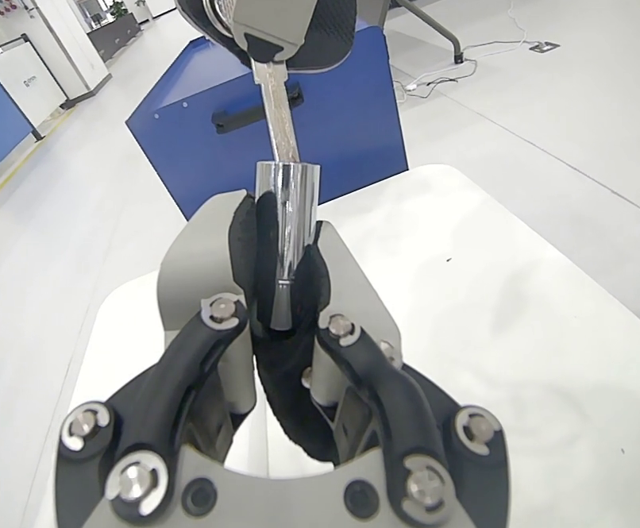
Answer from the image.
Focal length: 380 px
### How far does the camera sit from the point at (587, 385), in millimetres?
321 mm

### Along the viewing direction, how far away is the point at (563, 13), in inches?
94.1 in

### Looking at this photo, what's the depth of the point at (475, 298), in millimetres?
411 mm

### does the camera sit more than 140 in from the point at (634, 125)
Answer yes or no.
No

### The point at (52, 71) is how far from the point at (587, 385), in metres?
6.831 m

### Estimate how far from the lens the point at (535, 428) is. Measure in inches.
12.3 in

